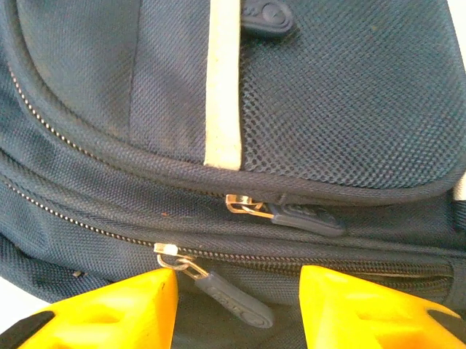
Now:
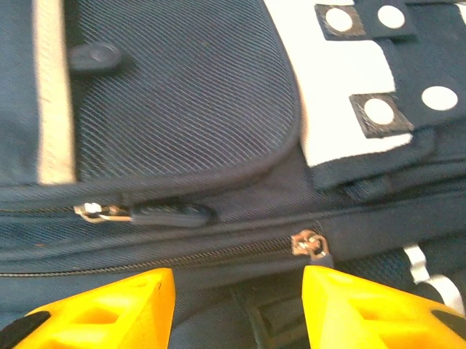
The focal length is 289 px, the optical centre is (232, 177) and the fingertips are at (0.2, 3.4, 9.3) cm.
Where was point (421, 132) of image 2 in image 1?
out of view
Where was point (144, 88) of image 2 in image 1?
[306, 68]
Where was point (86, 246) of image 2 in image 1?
[213, 227]
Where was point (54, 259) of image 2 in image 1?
[180, 234]
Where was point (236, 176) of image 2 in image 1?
[398, 199]
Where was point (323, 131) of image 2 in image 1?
out of view
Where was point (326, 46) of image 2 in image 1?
out of view
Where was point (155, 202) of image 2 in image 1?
[301, 204]
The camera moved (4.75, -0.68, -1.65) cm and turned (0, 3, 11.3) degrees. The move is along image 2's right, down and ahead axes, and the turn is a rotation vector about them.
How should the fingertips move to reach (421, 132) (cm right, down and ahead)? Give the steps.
Match in image 1: out of view, so can't triangulate
Estimated depth: about 14.8 cm
Right of the camera = (x - centre x) * depth / focal length = (421 - 232) * 14.8 / 289 = 9.7 cm
Down from the camera = (y - centre y) * depth / focal length = (132 - 177) * 14.8 / 289 = -2.3 cm
From the fingertips = (right, down, depth) - fingertips = (9.7, -2.3, 14.8) - (0.2, 3.4, 9.3) = (9.5, -5.7, 5.5) cm
Between the fingers? no
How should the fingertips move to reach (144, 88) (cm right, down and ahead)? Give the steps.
Match in image 1: (306, 68)
Lens distortion: small
Without the rotation = (306, 68) rotated by (0, -3, -11.3) degrees = (268, 58)
Shift in x = 268 - 144 = 124 px
Pixels from centre = 268 - 232 = 36 px
Depth = (focal length * move right - pixels from centre * move ahead) / shift = (289 * 4.75 - 36 * (-1.65)) / 124 = (1372.75 - (-59.4)) / 124 = 1432.15 / 124 = 11.5 cm
Right of the camera = (x - centre x) * depth / focal length = (144 - 232) * 11.5 / 289 = -3.5 cm
Down from the camera = (y - centre y) * depth / focal length = (88 - 177) * 11.5 / 289 = -3.5 cm
From the fingertips = (right, down, depth) - fingertips = (-3.5, -3.5, 11.5) - (0.2, 3.4, 9.3) = (-3.7, -6.9, 2.2) cm
Between the fingers? no
